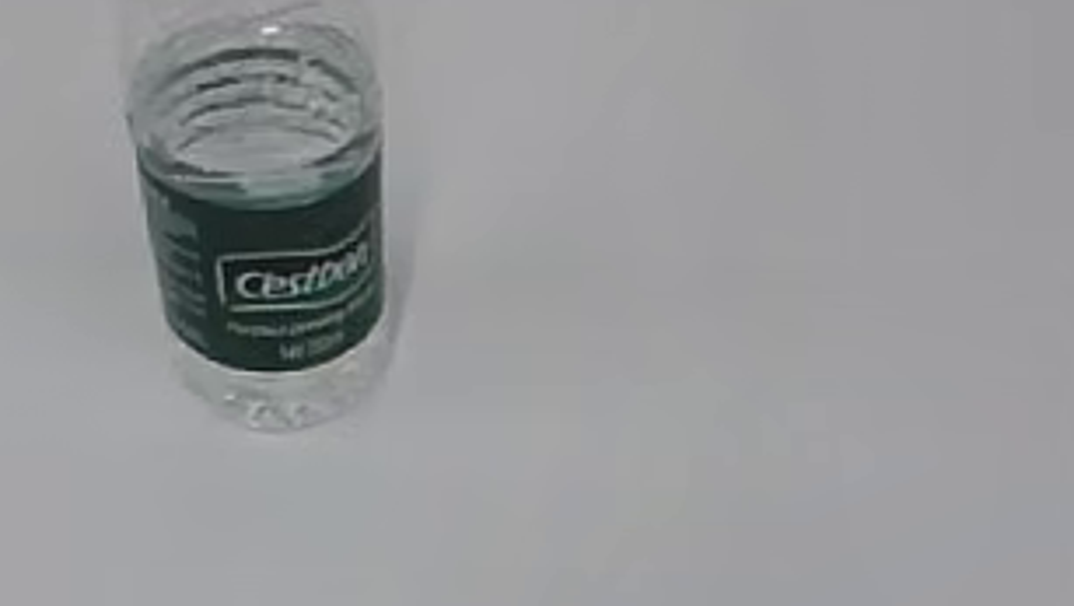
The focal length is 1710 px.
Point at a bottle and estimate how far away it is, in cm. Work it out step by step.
Position in the image: (257, 134)
Endpoints: (124, 111), (382, 98)
Apparent span = sqrt((382 - 124)^2 + (111 - 98)^2) = 258 px
True span: about 5.9 cm
Depth = focal length * true span / apparent span = 1710 * 5.9 / 258 = 39.1 cm
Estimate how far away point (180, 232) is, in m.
0.407
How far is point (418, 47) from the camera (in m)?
0.552
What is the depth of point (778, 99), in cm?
52.9
